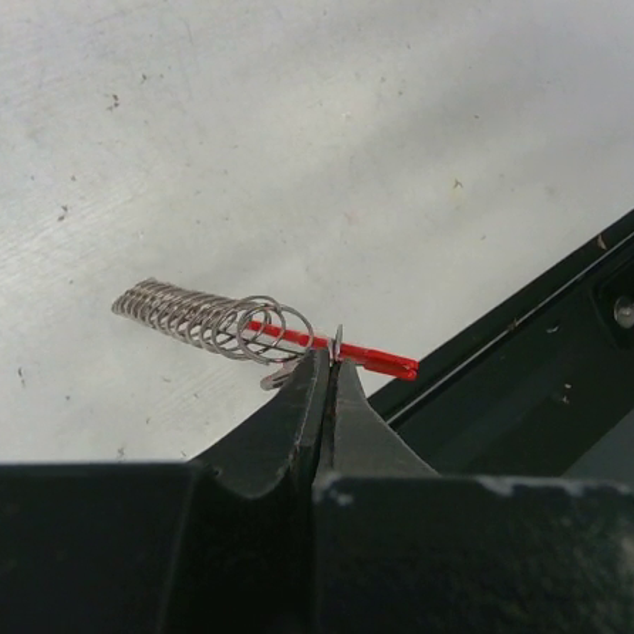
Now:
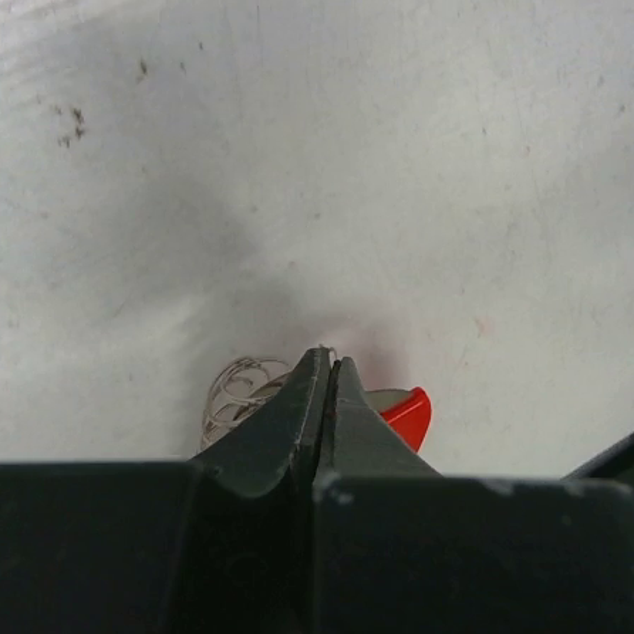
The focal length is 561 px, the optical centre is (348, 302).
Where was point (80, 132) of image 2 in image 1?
[117, 105]
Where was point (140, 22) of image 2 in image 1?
[142, 58]
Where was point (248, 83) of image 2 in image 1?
[193, 83]
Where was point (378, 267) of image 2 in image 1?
[275, 177]
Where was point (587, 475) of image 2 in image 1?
[469, 345]
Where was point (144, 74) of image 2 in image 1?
[145, 80]
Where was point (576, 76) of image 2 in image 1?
[367, 77]
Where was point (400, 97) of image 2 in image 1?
[270, 89]
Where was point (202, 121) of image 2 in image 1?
[173, 100]
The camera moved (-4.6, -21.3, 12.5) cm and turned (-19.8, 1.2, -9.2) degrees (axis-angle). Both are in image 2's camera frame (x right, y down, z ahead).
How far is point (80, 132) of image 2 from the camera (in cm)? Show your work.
Same point in image 1: (117, 105)
Lens distortion: small
Corrected for the turn = (117, 105) rotated by (19.8, -1.2, 9.2) degrees = (108, -206)
Disparity in y = -206 − 132 = -338 px
Pixels from centre = -206 − 302 = -508 px
Depth = (focal length × move down − pixels from centre × move ahead) / disparity = (561 × (-21.3) − (-508) × 12.5) / (-338) = (-11949.3 − (-6350)) / (-338) = -5599.3 / (-338) = 16.6 cm
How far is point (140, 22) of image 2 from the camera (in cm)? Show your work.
Same point in image 1: (142, 58)
Lens distortion: small
Corrected for the turn = (142, 58) rotated by (19.8, -1.2, 9.2) degrees = (142, -275)
Disparity in y = -275 − 22 = -297 px
Pixels from centre = -275 − 302 = -577 px
Depth = (focal length × move down − pixels from centre × move ahead) / disparity = (561 × (-21.3) − (-577) × 12.5) / (-297) = (-11949.3 − (-7212.5)) / (-297) = -4736.8 / (-297) = 15.9 cm
